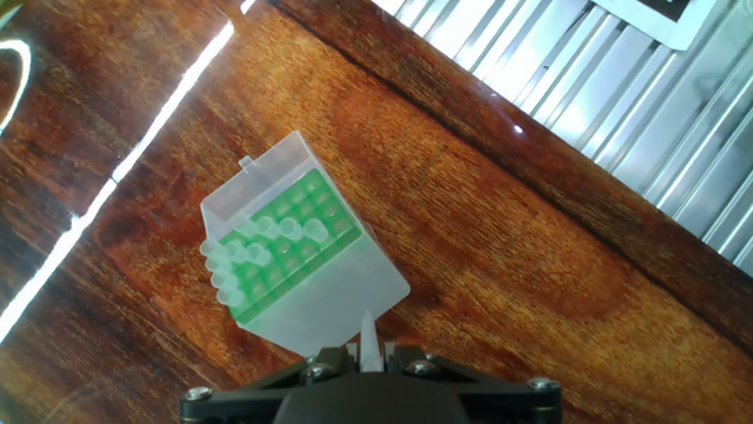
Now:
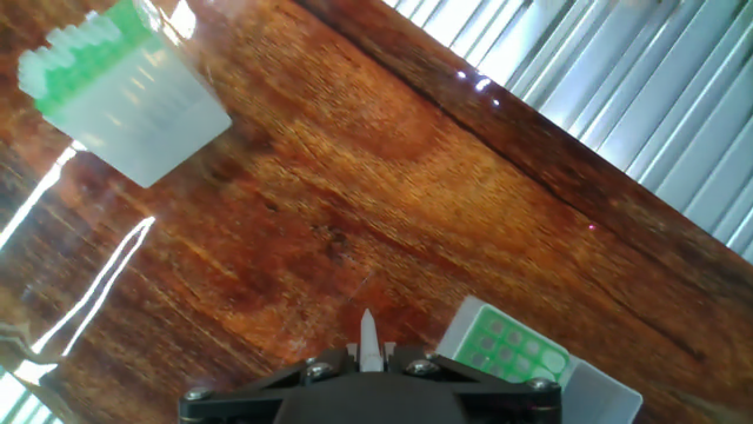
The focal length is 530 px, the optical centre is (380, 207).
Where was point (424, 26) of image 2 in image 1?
[609, 168]
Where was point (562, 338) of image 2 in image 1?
out of view
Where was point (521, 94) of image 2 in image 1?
[719, 246]
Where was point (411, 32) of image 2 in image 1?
[595, 175]
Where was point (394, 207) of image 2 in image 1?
[578, 371]
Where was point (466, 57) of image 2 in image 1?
[657, 203]
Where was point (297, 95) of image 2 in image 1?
[467, 244]
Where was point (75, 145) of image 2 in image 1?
hidden
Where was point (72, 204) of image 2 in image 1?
[221, 362]
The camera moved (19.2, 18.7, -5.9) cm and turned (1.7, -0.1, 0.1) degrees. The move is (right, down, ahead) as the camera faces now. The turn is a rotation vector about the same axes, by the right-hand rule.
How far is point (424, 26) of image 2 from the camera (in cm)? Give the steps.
Match in image 1: (609, 168)
Lens distortion: small
Without the rotation = (609, 168) rotated by (-1.7, 0.1, -0.1) degrees = (610, 183)
Shift in x = 610 - 424 = 186 px
Pixels from centre = 610 - 380 = 230 px
Depth = (focal length * move right - pixels from centre * move ahead) / shift = (530 * 19.2 - 230 * (-5.9)) / 186 = (10176 - (-1357)) / 186 = 11533 / 186 = 62.0 cm
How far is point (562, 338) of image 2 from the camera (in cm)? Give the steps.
Match in image 1: out of view, so can't triangulate
Depth by eye: about 59.6 cm
